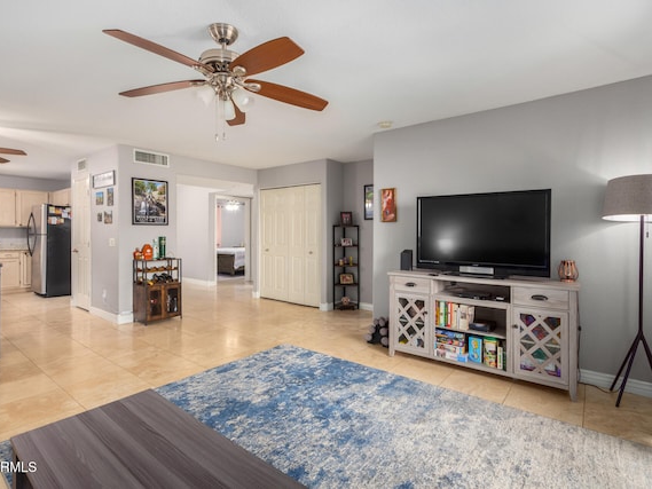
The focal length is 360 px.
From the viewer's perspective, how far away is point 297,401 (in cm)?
265

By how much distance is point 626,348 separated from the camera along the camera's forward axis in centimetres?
290

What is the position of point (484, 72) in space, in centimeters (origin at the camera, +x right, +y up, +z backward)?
(120, 131, -271)

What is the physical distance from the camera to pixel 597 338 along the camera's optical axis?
301 cm

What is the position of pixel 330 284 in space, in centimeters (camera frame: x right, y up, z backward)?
(7, -66, -590)

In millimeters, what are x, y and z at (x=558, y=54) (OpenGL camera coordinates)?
(1585, 1299, -2445)

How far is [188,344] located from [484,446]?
3.14 metres

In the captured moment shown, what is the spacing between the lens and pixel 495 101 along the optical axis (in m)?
3.28

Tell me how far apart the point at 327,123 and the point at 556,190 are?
91.7 inches

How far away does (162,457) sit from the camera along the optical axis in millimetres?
1350

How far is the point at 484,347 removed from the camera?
3162mm

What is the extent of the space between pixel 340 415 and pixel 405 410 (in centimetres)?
46

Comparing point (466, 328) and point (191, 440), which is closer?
point (191, 440)

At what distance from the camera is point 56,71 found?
8.67 feet

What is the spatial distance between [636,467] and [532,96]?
110 inches

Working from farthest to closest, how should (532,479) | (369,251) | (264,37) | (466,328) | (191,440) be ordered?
1. (369,251)
2. (466,328)
3. (264,37)
4. (532,479)
5. (191,440)

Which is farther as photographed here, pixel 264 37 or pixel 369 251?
pixel 369 251

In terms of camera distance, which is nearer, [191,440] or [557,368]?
[191,440]

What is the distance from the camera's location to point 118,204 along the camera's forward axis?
15.7ft

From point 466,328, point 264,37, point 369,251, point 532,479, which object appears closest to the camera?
point 532,479

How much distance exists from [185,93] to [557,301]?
3.51 meters

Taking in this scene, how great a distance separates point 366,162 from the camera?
5926 mm

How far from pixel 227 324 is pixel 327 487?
3394 millimetres
